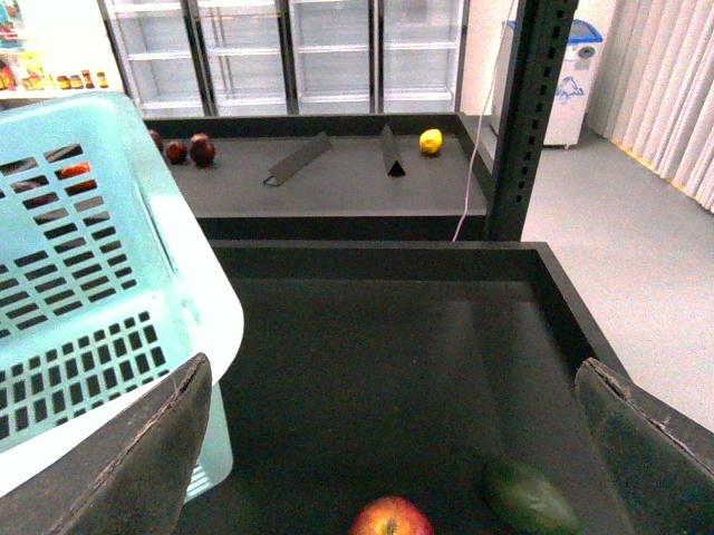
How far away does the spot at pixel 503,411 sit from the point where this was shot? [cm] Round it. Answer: Roughly 56 cm from the viewpoint.
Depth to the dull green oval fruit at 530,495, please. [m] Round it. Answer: Maybe 0.42 m.
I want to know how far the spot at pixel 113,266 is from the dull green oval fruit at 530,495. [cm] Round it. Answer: The distance is about 44 cm.
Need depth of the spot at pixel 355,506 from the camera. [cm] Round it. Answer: 46 cm from the camera.
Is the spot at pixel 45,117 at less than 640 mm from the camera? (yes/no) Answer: yes
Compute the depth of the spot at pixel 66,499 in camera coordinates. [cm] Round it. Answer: It's 6 cm away.
